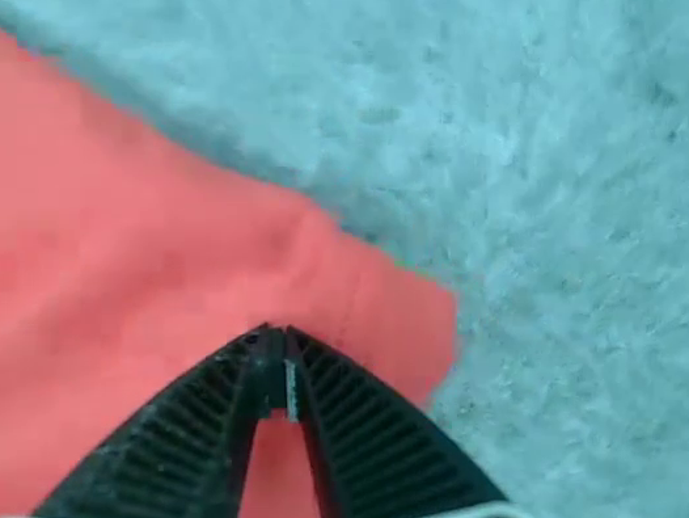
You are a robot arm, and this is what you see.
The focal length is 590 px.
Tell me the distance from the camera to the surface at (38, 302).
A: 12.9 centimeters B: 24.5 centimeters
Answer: A
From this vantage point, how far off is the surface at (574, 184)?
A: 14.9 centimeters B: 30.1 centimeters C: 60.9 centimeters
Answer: A
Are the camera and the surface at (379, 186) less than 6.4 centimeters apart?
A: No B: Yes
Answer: A
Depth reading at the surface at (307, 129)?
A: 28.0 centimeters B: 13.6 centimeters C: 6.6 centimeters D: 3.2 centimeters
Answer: B
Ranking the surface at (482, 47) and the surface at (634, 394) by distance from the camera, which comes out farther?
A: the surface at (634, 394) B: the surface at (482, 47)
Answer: A
